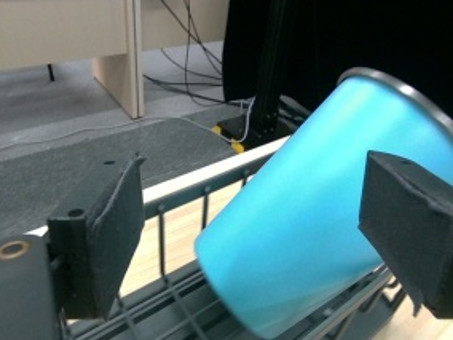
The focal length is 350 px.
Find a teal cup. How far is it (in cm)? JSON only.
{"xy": [284, 249], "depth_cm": 14.8}
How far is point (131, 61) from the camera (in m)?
1.477
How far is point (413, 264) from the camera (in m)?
0.077
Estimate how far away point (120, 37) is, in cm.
139.9
